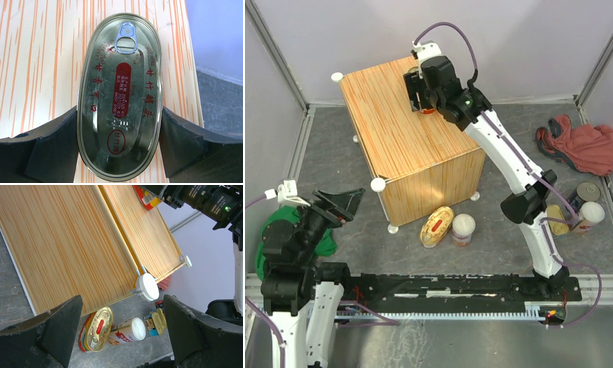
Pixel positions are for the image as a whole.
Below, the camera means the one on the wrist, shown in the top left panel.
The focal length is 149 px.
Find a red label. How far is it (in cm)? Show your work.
Location: (119, 99)
Edges: (118, 117), (124, 62)
Span in pixels = sqrt((124 - 118)**2 + (117 - 62)**2) = 55 px
Actual span ~ 4.4 cm
Depth = focal length * actual span / span in pixels = 149 * 4.4 / 55 = 11.9 cm
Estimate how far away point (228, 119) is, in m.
0.469
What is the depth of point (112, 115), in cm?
11.3
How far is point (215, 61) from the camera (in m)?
0.454
